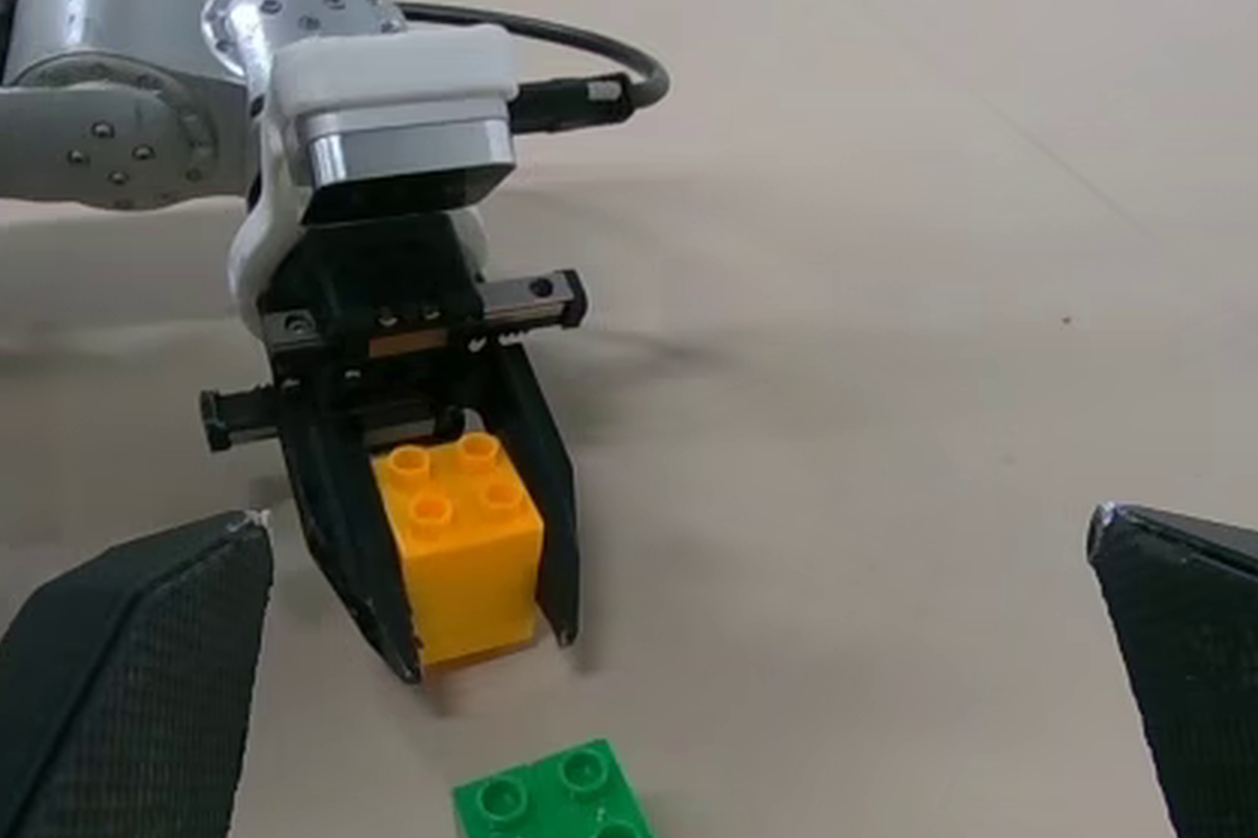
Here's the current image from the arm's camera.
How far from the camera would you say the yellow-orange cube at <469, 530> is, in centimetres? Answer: 25.0 centimetres.
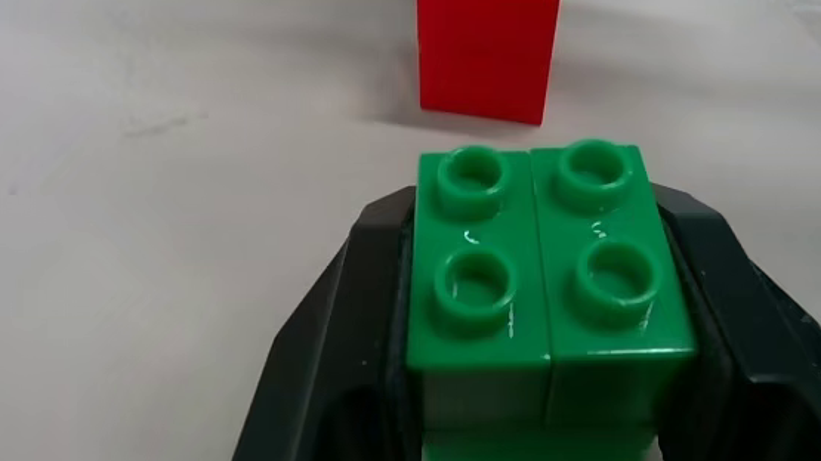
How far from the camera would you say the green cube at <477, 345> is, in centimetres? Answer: 6.3 centimetres.
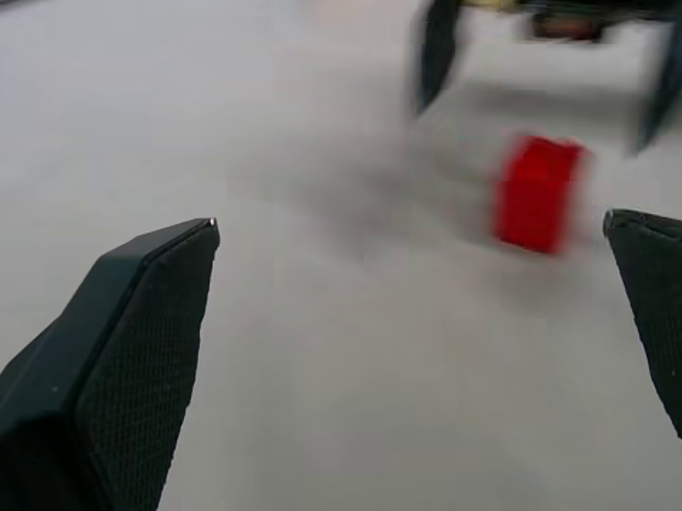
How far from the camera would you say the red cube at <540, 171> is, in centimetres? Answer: 22.1 centimetres.
